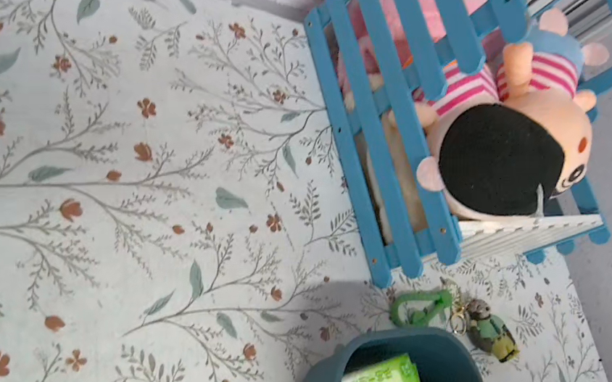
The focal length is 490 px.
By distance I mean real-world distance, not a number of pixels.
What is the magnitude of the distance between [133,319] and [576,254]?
68.3 cm

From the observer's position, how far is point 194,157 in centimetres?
41.9

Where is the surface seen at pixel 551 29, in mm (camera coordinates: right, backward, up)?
(262, -553, 162)

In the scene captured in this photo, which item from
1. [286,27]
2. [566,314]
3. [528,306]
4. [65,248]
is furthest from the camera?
[566,314]

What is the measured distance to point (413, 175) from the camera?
465 millimetres

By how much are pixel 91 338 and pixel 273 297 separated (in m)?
0.15

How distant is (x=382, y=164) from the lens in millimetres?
483

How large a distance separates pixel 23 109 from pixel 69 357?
172 mm

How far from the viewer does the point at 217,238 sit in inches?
15.73

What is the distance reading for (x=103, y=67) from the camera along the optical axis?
1.310 ft

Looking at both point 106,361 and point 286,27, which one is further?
point 286,27

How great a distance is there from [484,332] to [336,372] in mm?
259

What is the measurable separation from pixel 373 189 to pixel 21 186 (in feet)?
1.04

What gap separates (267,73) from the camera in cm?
51.3

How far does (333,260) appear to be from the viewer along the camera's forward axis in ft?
1.53

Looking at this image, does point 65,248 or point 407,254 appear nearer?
point 65,248

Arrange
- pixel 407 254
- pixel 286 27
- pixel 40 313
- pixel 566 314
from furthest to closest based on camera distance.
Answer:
pixel 566 314 → pixel 286 27 → pixel 407 254 → pixel 40 313

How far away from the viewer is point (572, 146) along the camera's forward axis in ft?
1.66

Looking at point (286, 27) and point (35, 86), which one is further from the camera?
point (286, 27)

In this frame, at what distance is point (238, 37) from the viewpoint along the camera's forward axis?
50.8cm

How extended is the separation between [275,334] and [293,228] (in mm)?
97

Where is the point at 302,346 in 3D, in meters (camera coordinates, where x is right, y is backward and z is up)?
(-0.005, -0.410, -0.125)

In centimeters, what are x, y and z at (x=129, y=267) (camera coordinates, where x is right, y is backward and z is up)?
(-13.1, -34.7, -5.3)
